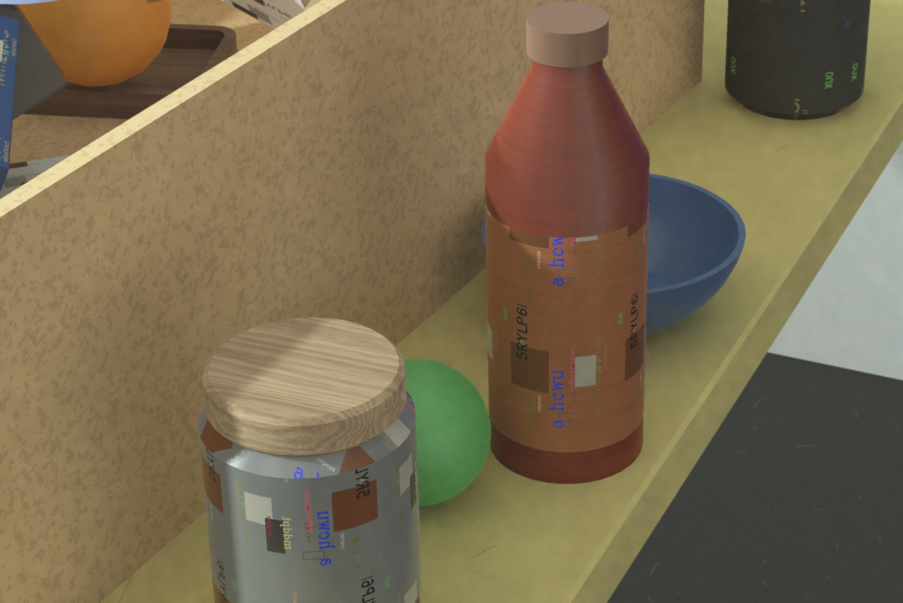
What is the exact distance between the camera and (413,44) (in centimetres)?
91.7

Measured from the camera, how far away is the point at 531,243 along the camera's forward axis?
82.2 centimetres

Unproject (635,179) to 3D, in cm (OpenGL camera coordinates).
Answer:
(6.8, 4.5, -81.8)

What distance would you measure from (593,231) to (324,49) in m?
0.130

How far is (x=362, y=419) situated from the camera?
706 mm

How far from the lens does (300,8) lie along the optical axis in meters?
1.062

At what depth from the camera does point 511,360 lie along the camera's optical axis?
854 millimetres

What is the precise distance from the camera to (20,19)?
40.40 inches

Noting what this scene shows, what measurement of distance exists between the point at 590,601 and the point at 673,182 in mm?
248

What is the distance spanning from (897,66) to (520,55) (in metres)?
0.295

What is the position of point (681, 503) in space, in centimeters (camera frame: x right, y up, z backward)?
(24.5, -21.5, -236.3)

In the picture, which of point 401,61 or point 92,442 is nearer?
point 92,442

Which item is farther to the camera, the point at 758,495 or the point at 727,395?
the point at 758,495

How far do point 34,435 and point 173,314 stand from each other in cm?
8.0

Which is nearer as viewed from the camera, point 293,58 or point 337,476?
point 337,476

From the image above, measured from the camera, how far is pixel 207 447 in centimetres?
72.3

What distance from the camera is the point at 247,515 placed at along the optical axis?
0.720m
